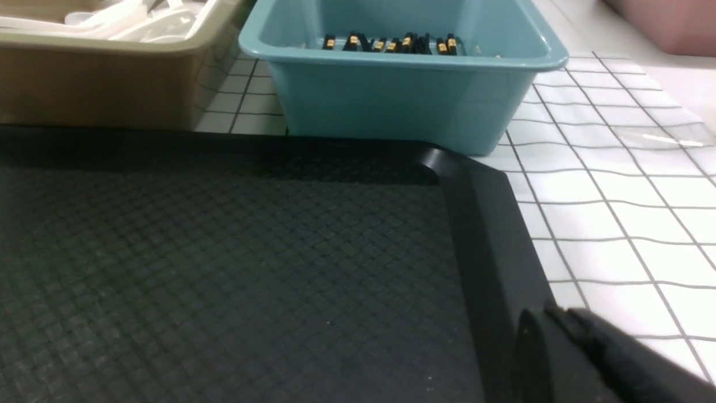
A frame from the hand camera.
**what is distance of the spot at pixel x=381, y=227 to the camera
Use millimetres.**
340 millimetres

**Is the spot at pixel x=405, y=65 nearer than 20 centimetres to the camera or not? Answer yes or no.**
No

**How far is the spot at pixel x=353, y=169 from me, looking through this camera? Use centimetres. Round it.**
39 centimetres

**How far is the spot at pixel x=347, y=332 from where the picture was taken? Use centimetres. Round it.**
27 centimetres

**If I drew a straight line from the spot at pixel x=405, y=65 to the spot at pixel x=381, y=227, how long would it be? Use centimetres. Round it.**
11 centimetres

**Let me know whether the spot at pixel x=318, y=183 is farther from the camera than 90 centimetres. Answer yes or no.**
No

